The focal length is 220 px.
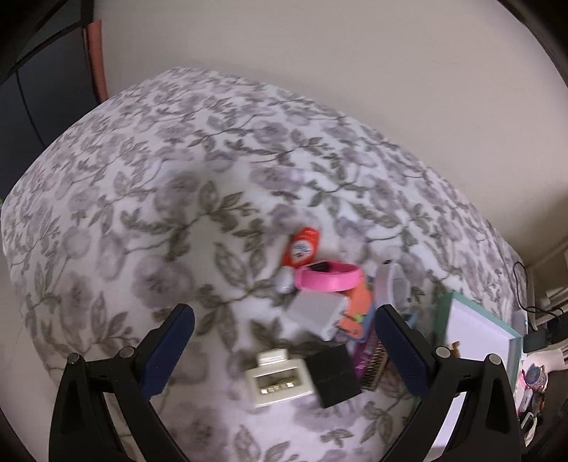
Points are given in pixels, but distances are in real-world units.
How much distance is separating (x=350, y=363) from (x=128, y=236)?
0.270 metres

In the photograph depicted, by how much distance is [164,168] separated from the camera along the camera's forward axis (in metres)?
0.262

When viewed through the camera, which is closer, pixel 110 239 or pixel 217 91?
pixel 110 239

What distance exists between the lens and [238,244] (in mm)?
231

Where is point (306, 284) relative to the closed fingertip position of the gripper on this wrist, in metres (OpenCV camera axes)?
(0.021, 0.000, 0.059)

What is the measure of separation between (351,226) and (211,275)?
179mm

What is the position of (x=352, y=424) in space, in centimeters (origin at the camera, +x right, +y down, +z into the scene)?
(7.1, 18.5, 15.9)

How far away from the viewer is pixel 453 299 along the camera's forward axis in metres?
0.224

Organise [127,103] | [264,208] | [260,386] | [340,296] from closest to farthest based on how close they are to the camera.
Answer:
[260,386] → [340,296] → [264,208] → [127,103]

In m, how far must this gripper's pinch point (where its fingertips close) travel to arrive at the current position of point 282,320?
0.082

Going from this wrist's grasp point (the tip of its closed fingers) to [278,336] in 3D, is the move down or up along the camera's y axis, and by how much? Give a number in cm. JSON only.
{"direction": "down", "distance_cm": 5.2}

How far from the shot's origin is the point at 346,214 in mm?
274

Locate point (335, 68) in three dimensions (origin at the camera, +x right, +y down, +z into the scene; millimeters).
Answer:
(114, -384, 351)

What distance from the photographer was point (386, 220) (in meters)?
0.279

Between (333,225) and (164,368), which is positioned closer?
(164,368)

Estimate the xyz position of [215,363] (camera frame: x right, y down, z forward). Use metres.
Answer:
(-0.062, 0.108, 0.172)

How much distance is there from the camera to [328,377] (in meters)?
0.155

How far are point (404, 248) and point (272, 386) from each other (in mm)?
235

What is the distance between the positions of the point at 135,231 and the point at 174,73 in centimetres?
56.7

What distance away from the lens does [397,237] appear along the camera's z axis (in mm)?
271

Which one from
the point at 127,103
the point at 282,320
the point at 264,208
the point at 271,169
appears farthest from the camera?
the point at 127,103

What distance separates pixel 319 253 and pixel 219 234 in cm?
11.4

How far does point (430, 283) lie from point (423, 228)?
91mm

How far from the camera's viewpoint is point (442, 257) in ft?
0.896

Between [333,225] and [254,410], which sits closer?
[254,410]

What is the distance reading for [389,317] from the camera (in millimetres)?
93

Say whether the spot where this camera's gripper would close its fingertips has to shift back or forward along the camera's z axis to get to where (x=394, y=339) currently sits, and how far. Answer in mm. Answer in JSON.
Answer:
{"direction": "back", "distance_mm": 46}
